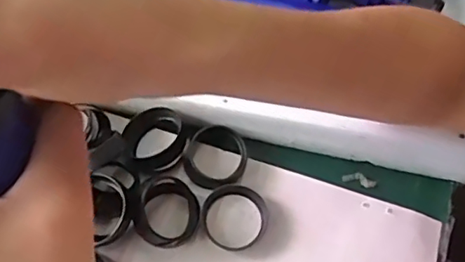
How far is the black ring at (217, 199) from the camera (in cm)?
37.0
